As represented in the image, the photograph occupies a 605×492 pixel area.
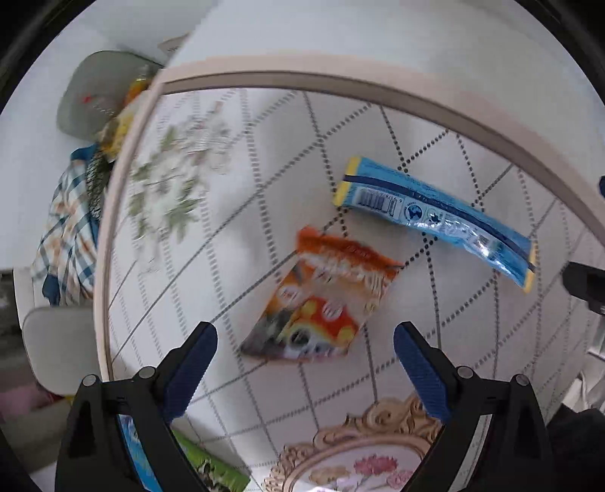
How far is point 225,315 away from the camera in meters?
0.18

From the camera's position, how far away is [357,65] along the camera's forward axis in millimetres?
151

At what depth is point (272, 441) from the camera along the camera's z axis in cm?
18.0

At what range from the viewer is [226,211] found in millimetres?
180

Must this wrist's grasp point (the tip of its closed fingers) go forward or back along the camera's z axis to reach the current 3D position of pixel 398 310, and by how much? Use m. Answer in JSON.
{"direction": "forward", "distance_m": 0.022}

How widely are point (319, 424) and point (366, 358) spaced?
82 mm

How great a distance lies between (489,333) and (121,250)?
0.39 meters

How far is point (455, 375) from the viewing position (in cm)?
6.2

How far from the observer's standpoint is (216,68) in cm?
18.2

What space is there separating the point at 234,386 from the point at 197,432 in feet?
0.39

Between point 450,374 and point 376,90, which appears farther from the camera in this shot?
point 376,90

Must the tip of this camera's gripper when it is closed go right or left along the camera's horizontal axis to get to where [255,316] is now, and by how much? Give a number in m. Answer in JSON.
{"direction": "left", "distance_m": 0.038}

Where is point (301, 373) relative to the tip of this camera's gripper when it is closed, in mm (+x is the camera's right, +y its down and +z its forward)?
(-2, 58, 40)

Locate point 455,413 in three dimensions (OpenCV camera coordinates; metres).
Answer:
(0.045, 0.046, 0.046)

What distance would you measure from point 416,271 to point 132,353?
33.1 centimetres

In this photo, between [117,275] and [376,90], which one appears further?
[117,275]

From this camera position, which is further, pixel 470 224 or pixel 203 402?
pixel 203 402

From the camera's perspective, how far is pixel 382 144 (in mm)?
151

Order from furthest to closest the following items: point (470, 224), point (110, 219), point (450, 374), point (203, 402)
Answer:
point (110, 219) → point (203, 402) → point (470, 224) → point (450, 374)

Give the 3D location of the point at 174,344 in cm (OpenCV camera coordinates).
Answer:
(-13.4, 9.0, 20.0)

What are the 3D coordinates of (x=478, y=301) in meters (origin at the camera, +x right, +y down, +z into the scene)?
(0.132, 0.033, 0.137)

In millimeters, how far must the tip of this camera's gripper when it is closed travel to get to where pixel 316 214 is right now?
74

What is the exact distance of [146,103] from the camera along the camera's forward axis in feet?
0.69

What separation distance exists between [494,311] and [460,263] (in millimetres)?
54

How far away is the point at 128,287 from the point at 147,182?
123 millimetres

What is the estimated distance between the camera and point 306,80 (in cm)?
16.1

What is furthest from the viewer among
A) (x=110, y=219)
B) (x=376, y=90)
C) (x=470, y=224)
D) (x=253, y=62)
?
(x=110, y=219)
